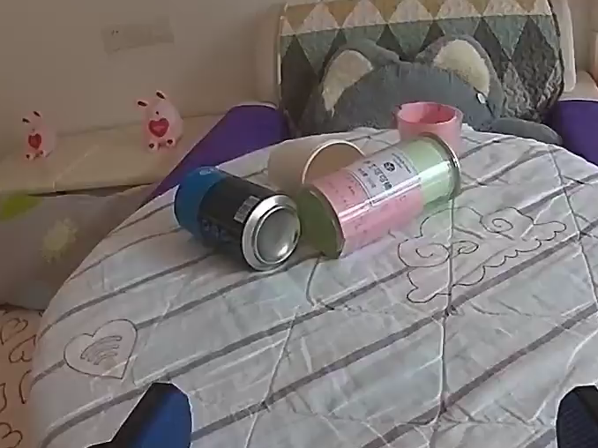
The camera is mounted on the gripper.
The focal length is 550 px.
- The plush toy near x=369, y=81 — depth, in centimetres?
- About 111.9 centimetres
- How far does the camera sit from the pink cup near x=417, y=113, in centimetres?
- About 55.3 centimetres
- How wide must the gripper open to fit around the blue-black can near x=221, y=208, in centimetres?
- About 5.9 centimetres
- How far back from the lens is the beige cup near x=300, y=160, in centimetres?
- About 48.5 centimetres
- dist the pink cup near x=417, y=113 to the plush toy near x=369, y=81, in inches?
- About 23.9 inches
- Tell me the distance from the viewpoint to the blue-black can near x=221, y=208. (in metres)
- About 0.436 metres
